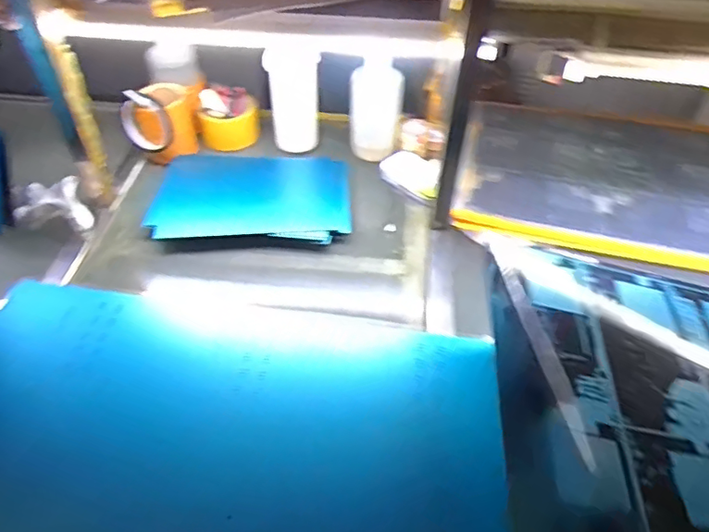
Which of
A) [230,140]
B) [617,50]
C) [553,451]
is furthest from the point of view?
[230,140]

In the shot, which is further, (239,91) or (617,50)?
(239,91)

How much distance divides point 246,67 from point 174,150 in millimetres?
185

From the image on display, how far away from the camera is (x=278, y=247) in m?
0.741

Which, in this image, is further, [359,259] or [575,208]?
[575,208]

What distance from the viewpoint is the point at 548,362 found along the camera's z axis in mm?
538

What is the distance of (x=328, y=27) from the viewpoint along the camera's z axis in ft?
2.747

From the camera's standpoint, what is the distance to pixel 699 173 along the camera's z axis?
3.010ft

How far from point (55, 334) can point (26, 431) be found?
3.98 inches

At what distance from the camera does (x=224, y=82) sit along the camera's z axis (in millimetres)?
888

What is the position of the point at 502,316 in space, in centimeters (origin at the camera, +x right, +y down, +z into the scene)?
(14.7, 5.1, 56.3)

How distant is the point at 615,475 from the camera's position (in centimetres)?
48.7

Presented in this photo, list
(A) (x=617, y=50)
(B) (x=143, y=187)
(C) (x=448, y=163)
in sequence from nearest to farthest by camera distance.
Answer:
(A) (x=617, y=50)
(C) (x=448, y=163)
(B) (x=143, y=187)

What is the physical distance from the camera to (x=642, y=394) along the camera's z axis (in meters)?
0.558

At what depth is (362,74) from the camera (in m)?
0.830

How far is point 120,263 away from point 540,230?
1.874 feet

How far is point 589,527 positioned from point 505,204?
485 millimetres

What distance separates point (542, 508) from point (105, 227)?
2.041 ft

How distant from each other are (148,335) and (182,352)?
0.046 metres

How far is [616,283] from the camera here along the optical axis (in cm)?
64.0

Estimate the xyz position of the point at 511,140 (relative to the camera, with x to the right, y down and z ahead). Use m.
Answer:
(0.270, -0.217, 0.962)

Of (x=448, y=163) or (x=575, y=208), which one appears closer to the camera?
(x=448, y=163)

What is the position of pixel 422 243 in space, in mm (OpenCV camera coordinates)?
(94, -31, 779)
